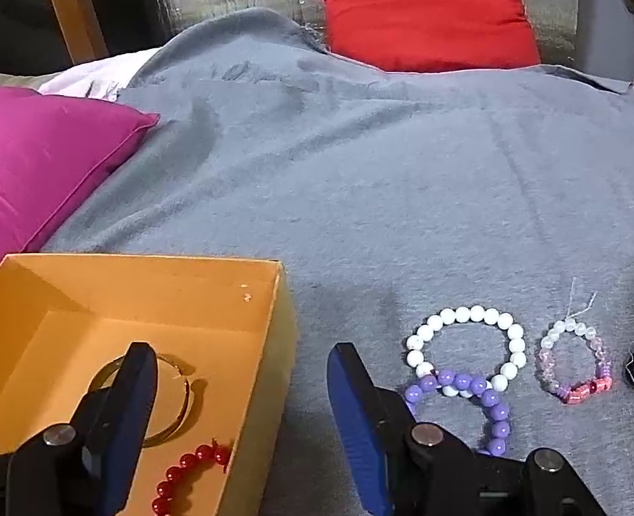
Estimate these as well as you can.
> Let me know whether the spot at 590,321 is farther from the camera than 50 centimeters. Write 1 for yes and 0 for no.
0
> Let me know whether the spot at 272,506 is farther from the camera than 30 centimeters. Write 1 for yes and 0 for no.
0
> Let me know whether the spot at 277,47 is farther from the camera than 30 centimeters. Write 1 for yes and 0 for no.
1
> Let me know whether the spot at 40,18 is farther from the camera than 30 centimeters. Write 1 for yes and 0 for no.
1
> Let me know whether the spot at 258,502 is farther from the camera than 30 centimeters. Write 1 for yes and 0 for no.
0
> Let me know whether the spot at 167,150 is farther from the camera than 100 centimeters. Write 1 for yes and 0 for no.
0
